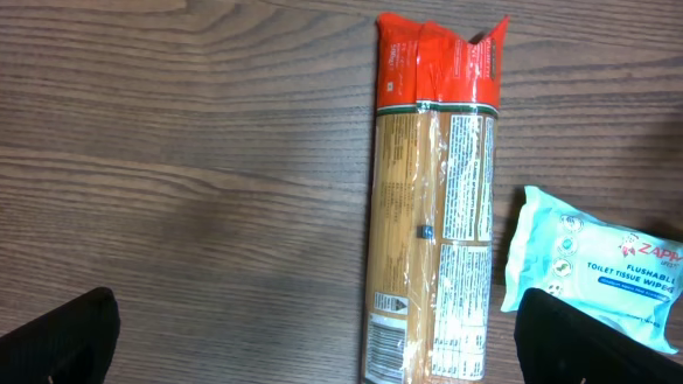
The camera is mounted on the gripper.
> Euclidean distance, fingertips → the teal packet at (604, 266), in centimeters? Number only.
25.0
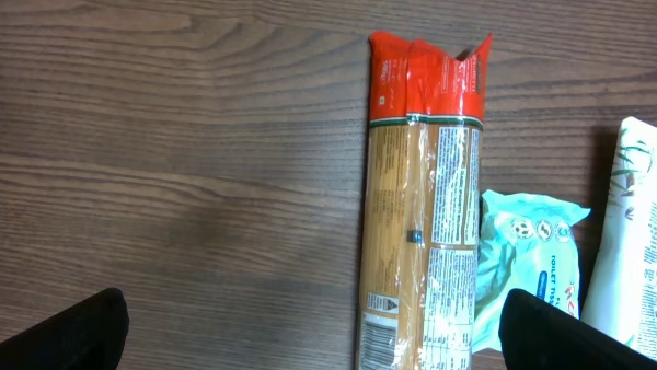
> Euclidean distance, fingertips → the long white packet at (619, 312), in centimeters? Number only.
25.0
